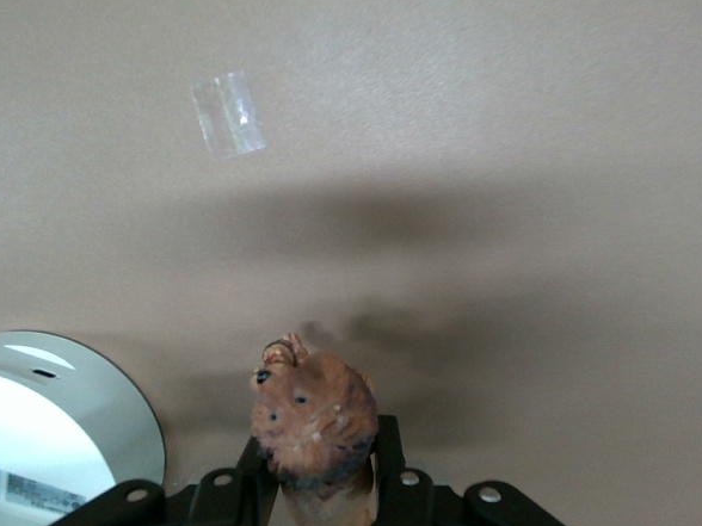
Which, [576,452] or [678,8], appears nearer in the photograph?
[678,8]

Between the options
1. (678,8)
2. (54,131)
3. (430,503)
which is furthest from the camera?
(54,131)

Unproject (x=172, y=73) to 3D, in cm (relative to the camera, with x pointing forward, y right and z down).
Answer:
(17.5, -6.7, -7.1)

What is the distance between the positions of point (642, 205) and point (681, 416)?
9.4 centimetres

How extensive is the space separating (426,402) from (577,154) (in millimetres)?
117

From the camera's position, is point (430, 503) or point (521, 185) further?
point (521, 185)

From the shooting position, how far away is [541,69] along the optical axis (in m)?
0.166

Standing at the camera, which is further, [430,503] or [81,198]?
[81,198]

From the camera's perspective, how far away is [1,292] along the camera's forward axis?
0.201 m

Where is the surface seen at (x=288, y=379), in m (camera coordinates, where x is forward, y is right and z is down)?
(0.124, -0.017, 0.031)

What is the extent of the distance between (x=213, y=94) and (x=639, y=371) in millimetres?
205

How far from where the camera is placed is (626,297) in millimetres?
183

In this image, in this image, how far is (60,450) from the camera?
176mm

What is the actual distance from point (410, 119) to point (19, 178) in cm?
15.9

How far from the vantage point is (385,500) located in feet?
0.353

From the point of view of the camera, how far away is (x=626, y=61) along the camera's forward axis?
163mm

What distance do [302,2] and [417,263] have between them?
0.344 ft

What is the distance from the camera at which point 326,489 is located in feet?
0.407

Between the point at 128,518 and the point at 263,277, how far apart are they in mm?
105

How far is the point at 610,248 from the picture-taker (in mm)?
179

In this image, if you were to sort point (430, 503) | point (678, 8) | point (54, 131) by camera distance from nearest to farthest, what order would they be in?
point (430, 503) < point (678, 8) < point (54, 131)

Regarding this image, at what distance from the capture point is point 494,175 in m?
0.176

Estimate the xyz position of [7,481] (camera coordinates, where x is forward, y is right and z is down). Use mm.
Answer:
(194, -145, 92)
